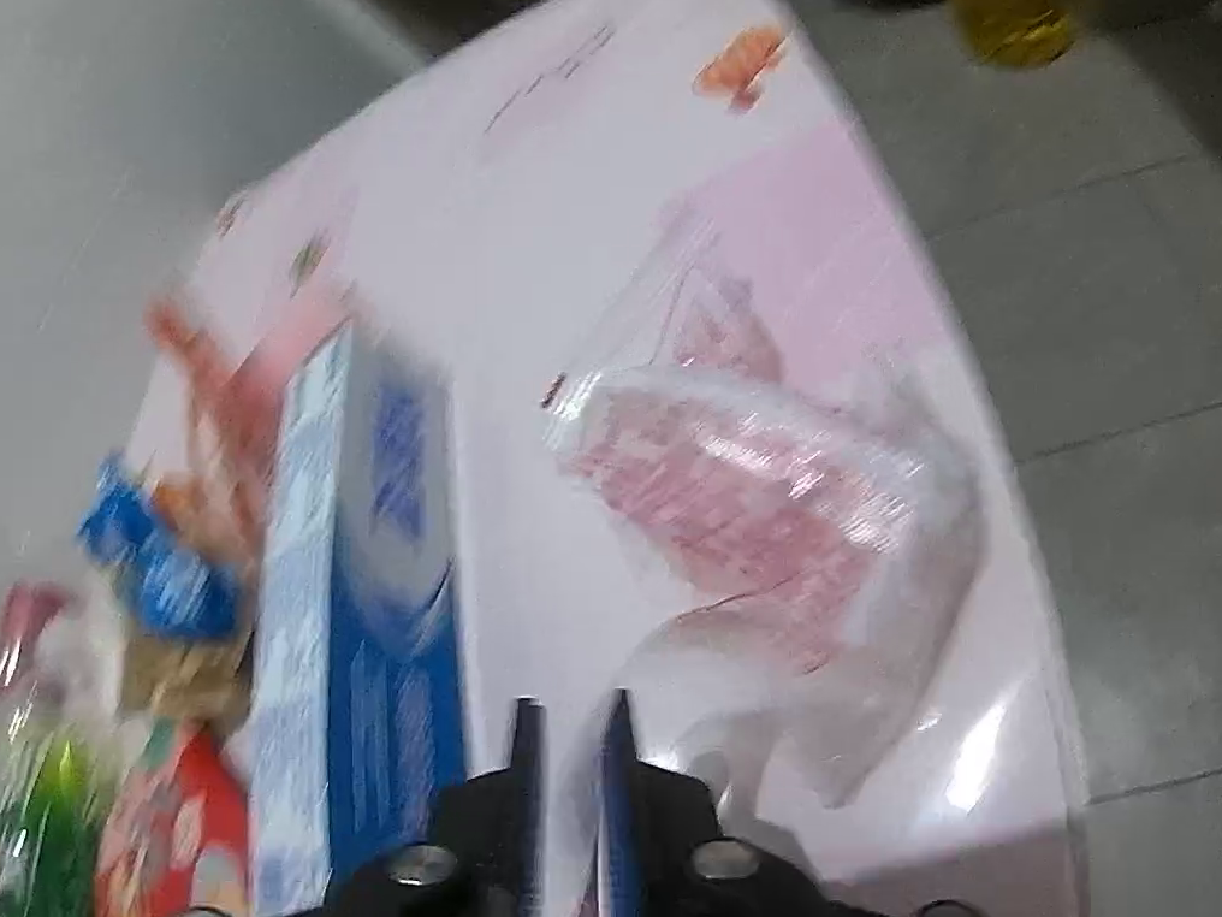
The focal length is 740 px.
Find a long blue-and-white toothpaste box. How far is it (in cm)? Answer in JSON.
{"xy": [346, 743], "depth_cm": 16.6}
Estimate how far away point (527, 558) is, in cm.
20.9
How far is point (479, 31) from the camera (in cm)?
117.9
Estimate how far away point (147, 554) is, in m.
0.249
